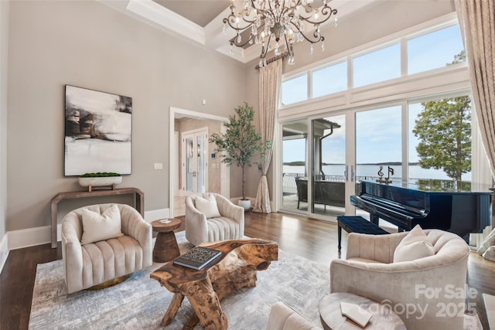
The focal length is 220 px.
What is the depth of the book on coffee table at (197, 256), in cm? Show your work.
Opposite edges: (173, 262), (221, 253)
Actual span: about 39.0 cm
Span in the image = sqrt((221 - 173)^2 + (262 - 253)^2) = 49 px
Depth = focal length * actual span / span in the image = 220 * 39.0 / 49 = 175.1 cm
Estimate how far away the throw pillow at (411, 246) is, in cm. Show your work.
Opposite edges: (394, 251), (434, 251)
Actual span: about 25.9 cm
Span in the image = 434 - 394 = 40 px
Depth = focal length * actual span / span in the image = 220 * 25.9 / 40 = 142.4 cm
